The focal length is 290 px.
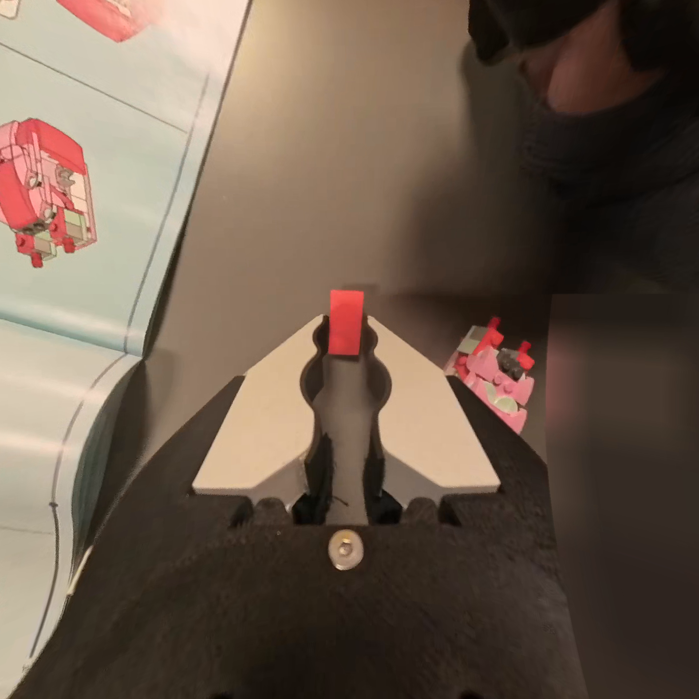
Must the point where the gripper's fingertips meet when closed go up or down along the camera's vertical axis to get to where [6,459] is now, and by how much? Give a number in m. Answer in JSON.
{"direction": "down", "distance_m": 0.055}

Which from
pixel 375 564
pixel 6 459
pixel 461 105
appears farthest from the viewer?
pixel 461 105

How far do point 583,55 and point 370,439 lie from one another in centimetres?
18.8

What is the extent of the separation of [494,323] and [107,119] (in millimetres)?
192

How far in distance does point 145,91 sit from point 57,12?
35mm

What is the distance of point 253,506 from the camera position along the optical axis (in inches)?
2.46

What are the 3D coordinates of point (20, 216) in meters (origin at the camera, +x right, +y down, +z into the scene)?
(-0.131, -0.053, 0.117)

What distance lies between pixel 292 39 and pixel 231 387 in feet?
0.507

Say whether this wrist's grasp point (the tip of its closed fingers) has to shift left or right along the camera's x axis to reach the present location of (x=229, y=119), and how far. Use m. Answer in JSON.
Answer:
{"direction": "left", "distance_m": 0.054}

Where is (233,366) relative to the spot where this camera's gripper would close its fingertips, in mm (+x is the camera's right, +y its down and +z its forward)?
(-58, 24, -4)

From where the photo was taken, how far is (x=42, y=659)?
42 mm

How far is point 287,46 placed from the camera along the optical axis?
0.130 meters

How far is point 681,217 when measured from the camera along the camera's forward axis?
5.39 inches

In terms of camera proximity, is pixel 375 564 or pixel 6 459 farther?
pixel 6 459

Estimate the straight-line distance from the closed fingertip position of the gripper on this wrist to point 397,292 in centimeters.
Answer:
3.2

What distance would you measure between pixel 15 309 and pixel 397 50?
205 millimetres

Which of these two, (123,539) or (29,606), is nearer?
(123,539)

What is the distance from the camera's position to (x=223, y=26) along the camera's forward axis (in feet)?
0.403

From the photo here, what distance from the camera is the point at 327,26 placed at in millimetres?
132

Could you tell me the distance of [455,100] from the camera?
5.89 inches

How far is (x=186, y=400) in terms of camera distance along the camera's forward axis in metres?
0.145

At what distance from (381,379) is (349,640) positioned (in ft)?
0.230

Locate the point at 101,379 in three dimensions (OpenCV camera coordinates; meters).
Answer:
(-0.100, 0.012, 0.119)

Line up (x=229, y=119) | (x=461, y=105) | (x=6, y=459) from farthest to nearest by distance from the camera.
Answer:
(x=461, y=105), (x=229, y=119), (x=6, y=459)

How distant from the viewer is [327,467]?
168 mm

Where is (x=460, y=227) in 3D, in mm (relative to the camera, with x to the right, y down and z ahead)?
(61, -67, 162)

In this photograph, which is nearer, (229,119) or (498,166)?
(229,119)
